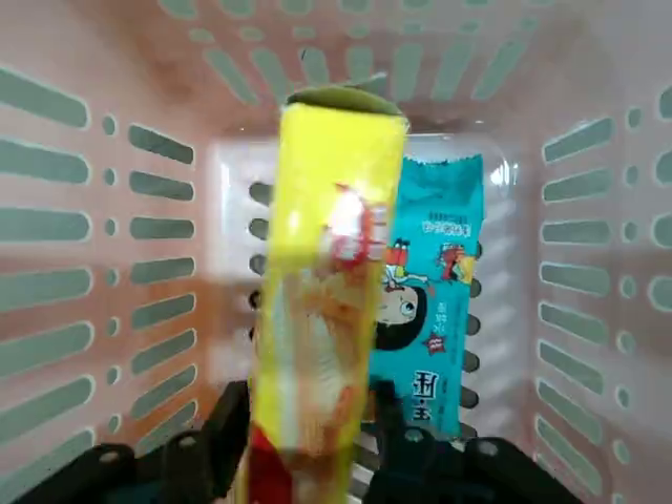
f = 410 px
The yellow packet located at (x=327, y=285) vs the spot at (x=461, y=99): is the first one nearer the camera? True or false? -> True
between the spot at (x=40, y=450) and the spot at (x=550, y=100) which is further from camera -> The spot at (x=550, y=100)
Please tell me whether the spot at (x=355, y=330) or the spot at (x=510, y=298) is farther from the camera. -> The spot at (x=510, y=298)
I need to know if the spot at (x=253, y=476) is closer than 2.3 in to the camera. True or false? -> False
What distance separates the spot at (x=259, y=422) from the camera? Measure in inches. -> Around 4.3 in
